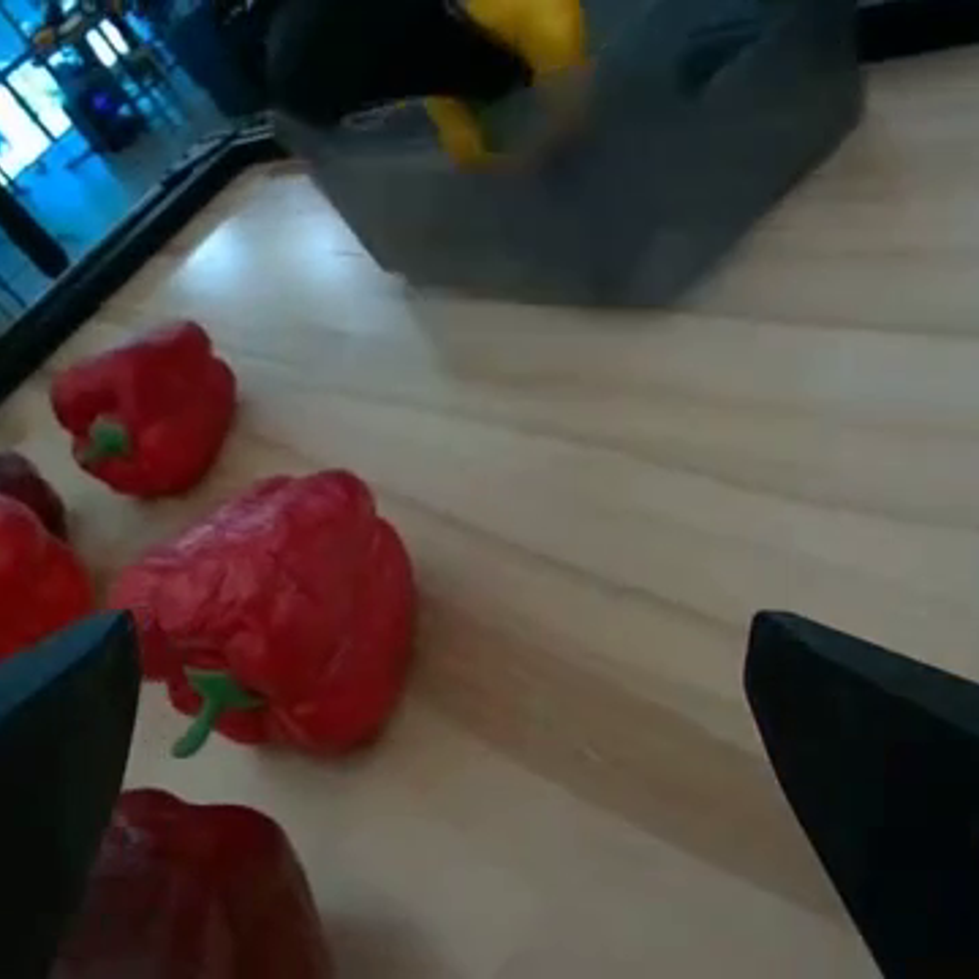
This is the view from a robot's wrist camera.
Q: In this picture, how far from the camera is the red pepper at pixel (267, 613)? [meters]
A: 0.204 m
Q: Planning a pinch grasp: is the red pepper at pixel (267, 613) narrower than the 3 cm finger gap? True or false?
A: false
